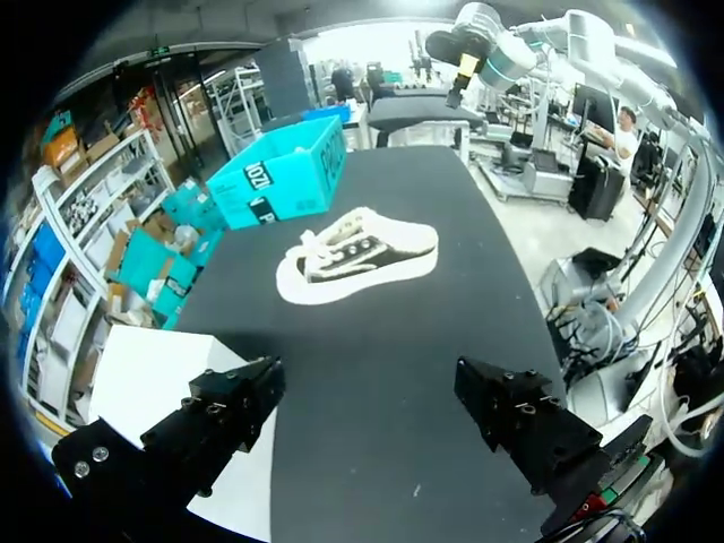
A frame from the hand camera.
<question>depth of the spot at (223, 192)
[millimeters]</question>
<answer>473 mm.</answer>
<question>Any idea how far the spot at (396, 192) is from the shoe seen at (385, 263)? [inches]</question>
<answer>11.1 in.</answer>
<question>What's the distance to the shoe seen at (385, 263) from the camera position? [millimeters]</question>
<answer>341 mm.</answer>
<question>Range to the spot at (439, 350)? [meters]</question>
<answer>0.291 m.</answer>
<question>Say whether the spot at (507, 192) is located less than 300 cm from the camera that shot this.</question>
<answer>Yep.</answer>
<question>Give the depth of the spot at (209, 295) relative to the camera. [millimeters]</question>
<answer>420 mm.</answer>
